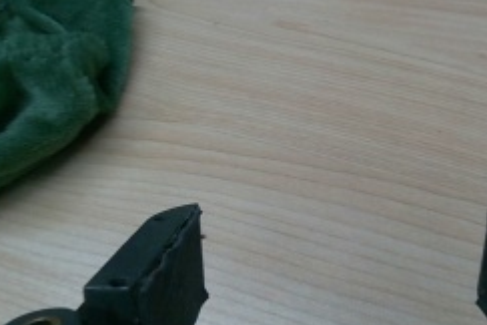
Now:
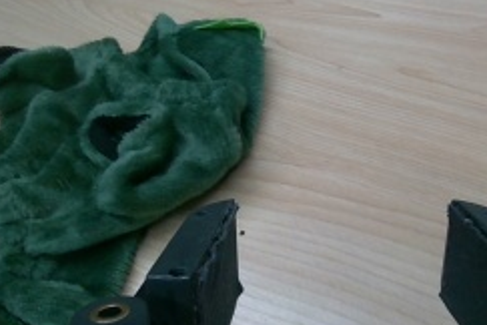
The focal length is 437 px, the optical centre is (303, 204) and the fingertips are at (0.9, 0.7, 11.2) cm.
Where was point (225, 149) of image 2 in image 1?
[74, 101]
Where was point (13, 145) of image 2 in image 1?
out of view
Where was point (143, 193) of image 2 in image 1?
out of view
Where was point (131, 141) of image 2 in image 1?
out of view
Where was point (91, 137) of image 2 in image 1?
out of view
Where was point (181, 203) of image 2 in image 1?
[30, 165]
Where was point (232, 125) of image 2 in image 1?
[82, 75]
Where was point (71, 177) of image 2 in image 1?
out of view
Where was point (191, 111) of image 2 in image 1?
[38, 65]
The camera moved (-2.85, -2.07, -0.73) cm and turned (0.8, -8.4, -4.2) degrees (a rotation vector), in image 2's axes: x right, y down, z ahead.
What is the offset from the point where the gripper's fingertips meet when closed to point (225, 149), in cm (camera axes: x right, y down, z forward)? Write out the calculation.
Match in image 1: (74, 101)
Lens distortion: small
Corrected for the turn = (74, 101) rotated by (-0.8, 8.4, 4.2) degrees = (158, 100)
Parallax in x = 158 - 225 = -67 px
Pixels from centre = 158 - 303 = -145 px
Depth = (focal length · move right - pixels from centre · move ahead) / parallax = (437 · (-2.85) - (-145) · (-0.73)) / (-67) = (-1245.45 - 105.85) / (-67) = -1351.3 / (-67) = 20.2 cm
Right of the camera = (x - centre x) · depth / focal length = (225 - 303) · 20.2 / 437 = -3.6 cm
Down from the camera = (y - centre y) · depth / focal length = (149 - 204) · 20.2 / 437 = -2.5 cm
From the fingertips = (right, down, depth) - fingertips = (-3.6, -2.5, 20.2) - (0.9, 0.7, 11.2) = (-4.5, -3.2, 9.0) cm
Between the fingers? no
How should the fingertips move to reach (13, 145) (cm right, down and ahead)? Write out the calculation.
Match in image 1: out of view, so can't triangulate
Estimated depth ≈ 22.0 cm
Right of the camera ≈ -14.8 cm
Down from the camera ≈ -3.0 cm
From the fingertips = (right, down, depth) - fingertips = (-14.8, -3.0, 22.0) - (0.9, 0.7, 11.2) = (-15.7, -3.7, 10.8) cm
Between the fingers? no
